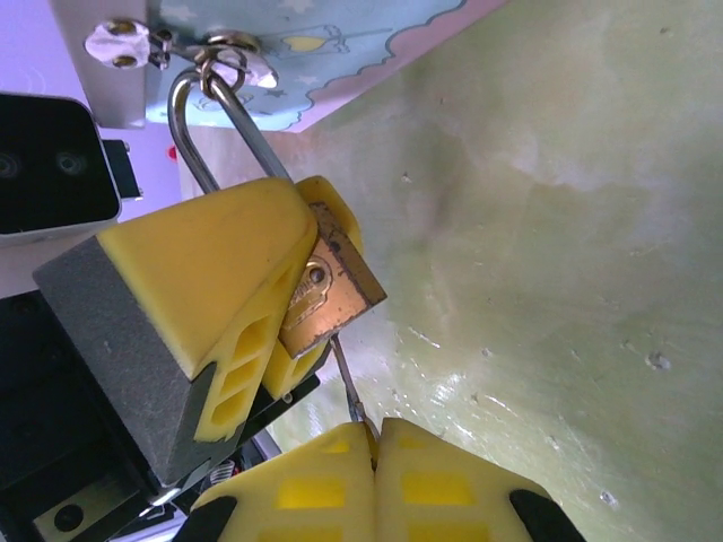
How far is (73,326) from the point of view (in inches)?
3.86

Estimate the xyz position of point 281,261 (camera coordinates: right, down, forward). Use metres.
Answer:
(-0.016, -0.002, 0.084)

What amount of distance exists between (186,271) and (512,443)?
85mm

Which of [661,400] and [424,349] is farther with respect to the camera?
[424,349]

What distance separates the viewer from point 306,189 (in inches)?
3.83

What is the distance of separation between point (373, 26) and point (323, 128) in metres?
0.084

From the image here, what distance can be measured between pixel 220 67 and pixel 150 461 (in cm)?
9.1

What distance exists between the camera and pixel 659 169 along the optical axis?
70 millimetres

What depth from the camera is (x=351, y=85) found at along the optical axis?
0.453 ft

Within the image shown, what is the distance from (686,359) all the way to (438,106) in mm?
80

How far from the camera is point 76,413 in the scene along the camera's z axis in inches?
4.39

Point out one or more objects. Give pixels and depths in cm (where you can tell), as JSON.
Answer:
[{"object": "key", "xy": [347, 384]}, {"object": "padlock", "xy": [334, 295], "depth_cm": 9.2}]

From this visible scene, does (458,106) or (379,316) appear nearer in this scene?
(458,106)

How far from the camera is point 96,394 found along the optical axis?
0.372 feet

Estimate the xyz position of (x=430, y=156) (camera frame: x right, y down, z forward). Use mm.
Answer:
(18, -32, 121)

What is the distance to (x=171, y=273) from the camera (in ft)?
0.270

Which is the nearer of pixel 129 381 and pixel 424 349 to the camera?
pixel 129 381

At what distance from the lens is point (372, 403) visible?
174 millimetres
